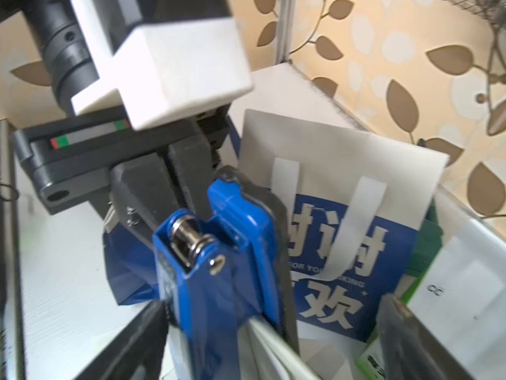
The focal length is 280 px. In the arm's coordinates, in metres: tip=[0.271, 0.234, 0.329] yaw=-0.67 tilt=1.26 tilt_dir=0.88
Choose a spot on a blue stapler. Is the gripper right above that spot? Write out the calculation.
Blue stapler: pixel (207, 279)
Going straight down, the gripper lands at: (269, 315)
Offset right in the picture ≈ -0.020 m
Offset up in the picture ≈ 0.002 m
Picture right, in the arm's axes = (cos(yaw), sin(yaw)) = (cos(-0.67), sin(-0.67)) = (0.784, -0.621)
Picture up, in the arm's axes = (-sin(yaw), cos(yaw)) = (0.621, 0.784)
Move = offset right × picture right + offset up × picture up = -0.020 × (0.784, -0.621) + 0.002 × (0.621, 0.784) = (-0.014, 0.014) m
New position = tip + move = (0.271, 0.234) + (-0.014, 0.014) = (0.257, 0.248) m
Length of the move = √((-0.014)² + 0.014²) = 0.01980 m
Lined up (within 0.02 m)? 0.01980 < 0.02, so yes
